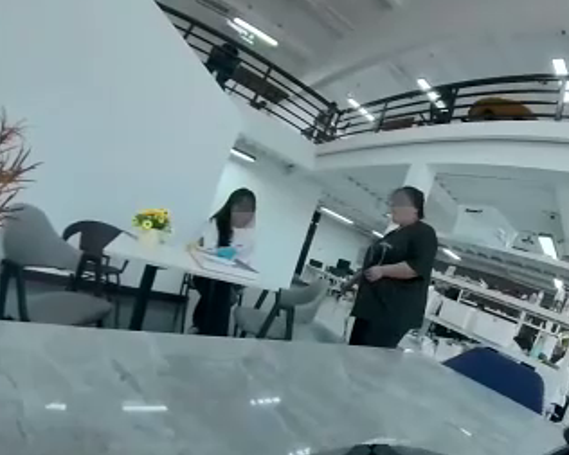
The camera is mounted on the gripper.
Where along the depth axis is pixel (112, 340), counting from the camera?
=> About 36.6 centimeters.
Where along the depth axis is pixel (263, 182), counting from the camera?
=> About 572.4 centimeters.
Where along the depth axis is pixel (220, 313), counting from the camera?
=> About 166.1 centimeters.
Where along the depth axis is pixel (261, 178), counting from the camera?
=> About 570.4 centimeters.
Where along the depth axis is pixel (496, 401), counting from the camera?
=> About 42.9 centimeters.
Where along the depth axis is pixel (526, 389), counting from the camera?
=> About 46.4 centimeters.
